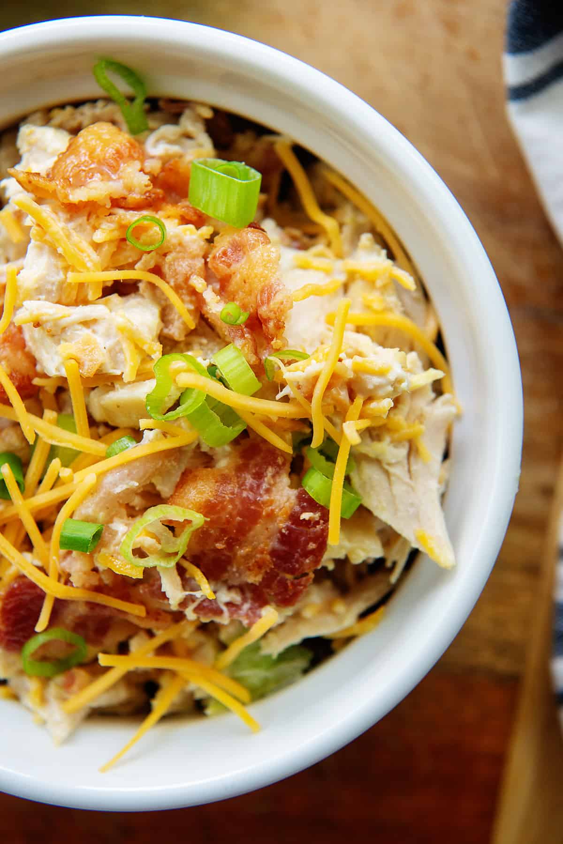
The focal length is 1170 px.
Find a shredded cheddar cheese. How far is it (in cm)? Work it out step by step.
Pixel: (56, 542)
Opposite edges: (37, 631), (86, 476)
Size in pixels = sqrt((86 - 37)^2 + (631 - 476)^2) = 163 px
Real size ≈ 2.9 cm
Distance = focal length * real size / size in pixels = 1170 * 2.9 / 163 = 20.8 cm
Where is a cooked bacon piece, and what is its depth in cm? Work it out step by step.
Pixel: (254, 526)
Opposite edges: (224, 467), (291, 603)
Size in pixels = sqrt((291 - 224)^2 + (603 - 467)^2) = 152 px
Real size ≈ 2.8 cm
Distance = focal length * real size / size in pixels = 1170 * 2.8 / 152 = 21.6 cm
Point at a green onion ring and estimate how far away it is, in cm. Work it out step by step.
Pixel: (55, 663)
Opposite edges: (22, 663), (85, 641)
Size in pixels = sqrt((85 - 22)^2 + (663 - 641)^2) = 67 px
Real size ≈ 1.3 cm
Distance = focal length * real size / size in pixels = 1170 * 1.3 / 67 = 22.7 cm
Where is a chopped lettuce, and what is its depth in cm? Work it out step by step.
Pixel: (264, 672)
Opposite edges: (205, 701), (310, 651)
Size in pixels = sqrt((310 - 205)^2 + (701 - 651)^2) = 116 px
Real size ≈ 2.4 cm
Distance = focal length * real size / size in pixels = 1170 * 2.4 / 116 = 24.2 cm
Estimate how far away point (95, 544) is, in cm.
21.1
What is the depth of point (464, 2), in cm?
28.1
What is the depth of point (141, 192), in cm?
21.0
